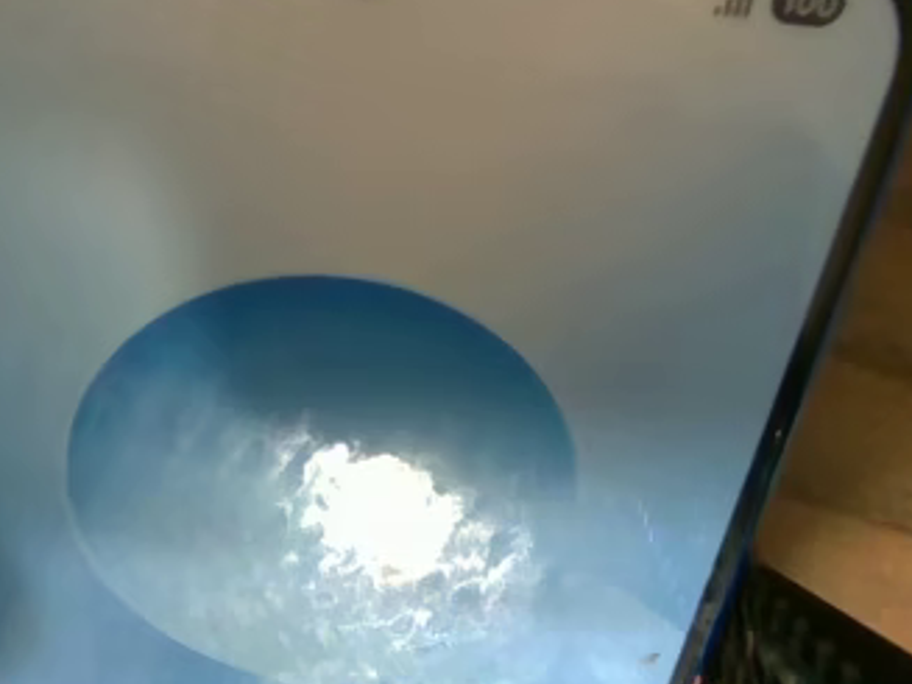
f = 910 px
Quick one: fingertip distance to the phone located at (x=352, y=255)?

approx. 45 mm

